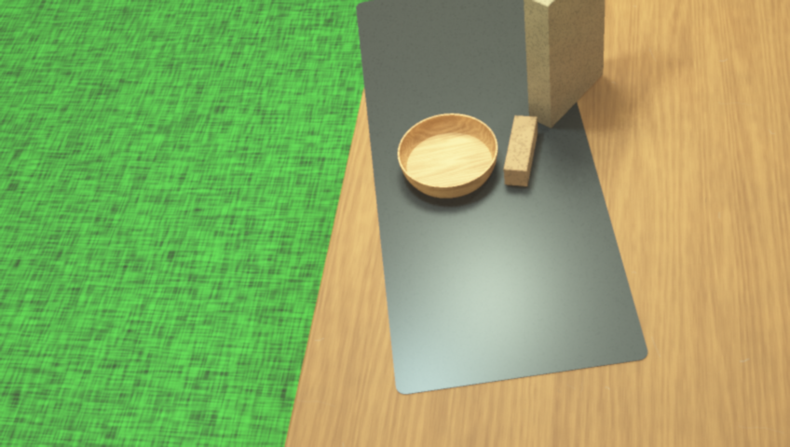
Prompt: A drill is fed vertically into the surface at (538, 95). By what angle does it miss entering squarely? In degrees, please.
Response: 90 deg.

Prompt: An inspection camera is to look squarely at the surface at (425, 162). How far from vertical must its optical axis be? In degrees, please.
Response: 0 deg.

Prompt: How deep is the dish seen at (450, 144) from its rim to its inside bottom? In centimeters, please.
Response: 2.2 cm.

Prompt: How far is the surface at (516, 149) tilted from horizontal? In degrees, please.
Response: 0 deg.

